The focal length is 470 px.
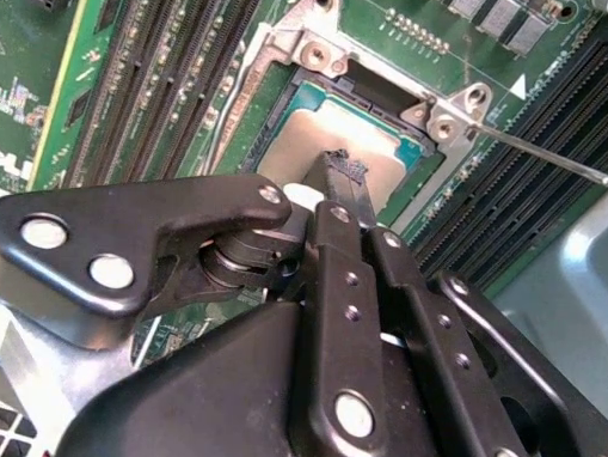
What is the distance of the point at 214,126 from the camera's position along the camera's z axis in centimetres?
15.0

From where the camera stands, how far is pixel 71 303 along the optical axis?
62 mm

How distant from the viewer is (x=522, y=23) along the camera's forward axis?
128mm

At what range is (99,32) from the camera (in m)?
0.119

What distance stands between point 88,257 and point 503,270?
0.517 ft

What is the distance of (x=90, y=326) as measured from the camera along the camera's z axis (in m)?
0.064

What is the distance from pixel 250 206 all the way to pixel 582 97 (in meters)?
0.113

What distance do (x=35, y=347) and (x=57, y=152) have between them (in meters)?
0.088

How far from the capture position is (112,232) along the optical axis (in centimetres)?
7.5

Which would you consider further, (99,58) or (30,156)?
(30,156)

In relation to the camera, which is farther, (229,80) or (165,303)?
(229,80)

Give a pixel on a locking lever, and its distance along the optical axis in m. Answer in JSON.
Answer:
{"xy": [565, 163], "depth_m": 0.112}

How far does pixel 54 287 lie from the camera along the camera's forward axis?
6.2 cm

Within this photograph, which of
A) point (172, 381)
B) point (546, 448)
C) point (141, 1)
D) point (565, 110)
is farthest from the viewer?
point (565, 110)

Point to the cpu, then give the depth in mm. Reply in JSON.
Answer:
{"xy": [318, 138], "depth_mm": 149}

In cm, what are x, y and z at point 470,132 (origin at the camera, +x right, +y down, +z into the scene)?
(5.3, -3.1, 14.9)

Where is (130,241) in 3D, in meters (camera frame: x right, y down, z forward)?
(-0.028, 0.002, 0.075)

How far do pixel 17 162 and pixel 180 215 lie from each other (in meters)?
0.106

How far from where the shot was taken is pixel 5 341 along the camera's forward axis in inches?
2.68
